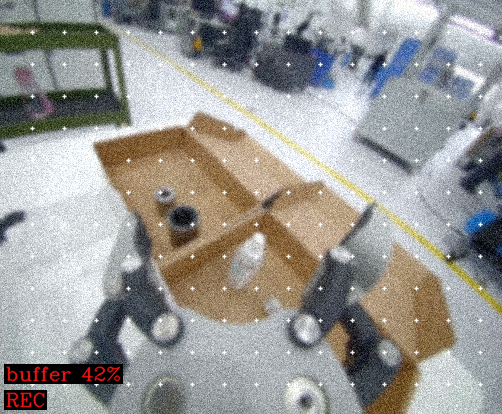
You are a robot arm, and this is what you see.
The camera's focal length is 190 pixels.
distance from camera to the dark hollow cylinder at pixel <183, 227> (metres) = 0.291
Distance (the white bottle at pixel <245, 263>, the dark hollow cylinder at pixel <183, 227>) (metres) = 0.113
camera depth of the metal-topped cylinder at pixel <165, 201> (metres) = 0.343
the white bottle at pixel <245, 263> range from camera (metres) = 0.247
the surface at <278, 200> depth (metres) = 0.360
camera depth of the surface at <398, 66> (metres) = 3.571
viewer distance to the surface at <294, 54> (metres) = 2.726
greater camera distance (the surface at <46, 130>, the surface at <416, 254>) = surface at <416, 254>
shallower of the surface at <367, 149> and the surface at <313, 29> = surface at <367, 149>
